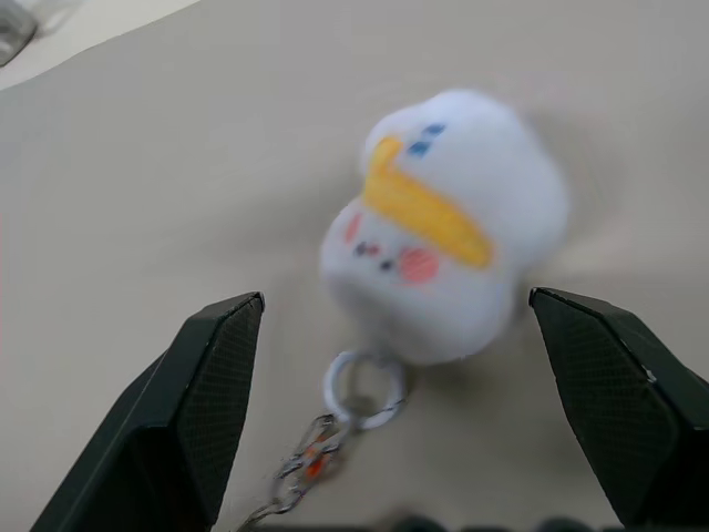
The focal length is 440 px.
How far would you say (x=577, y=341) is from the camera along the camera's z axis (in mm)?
86

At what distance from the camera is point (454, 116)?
0.361 feet

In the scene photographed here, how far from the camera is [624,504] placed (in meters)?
0.071

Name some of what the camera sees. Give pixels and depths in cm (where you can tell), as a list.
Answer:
- key ring (363,388)
- white plush charm (442,234): 10.1 cm

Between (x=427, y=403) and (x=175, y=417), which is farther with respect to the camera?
(x=427, y=403)

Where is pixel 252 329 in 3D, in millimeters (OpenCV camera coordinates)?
(-22, 15, 100)

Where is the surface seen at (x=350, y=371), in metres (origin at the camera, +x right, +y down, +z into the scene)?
(0.000, 0.031, 0.129)

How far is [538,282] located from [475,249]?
1.25 inches

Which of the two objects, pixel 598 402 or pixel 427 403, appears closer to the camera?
pixel 598 402

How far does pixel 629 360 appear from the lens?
69 millimetres

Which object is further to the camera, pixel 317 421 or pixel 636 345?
pixel 317 421

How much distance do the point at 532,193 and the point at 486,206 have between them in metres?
0.015

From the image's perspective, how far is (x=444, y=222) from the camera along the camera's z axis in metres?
0.101

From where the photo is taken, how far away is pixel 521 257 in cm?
11.1

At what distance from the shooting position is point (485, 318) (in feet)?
0.336

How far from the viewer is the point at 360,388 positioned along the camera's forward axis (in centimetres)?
12.7

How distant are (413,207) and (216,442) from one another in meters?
0.065
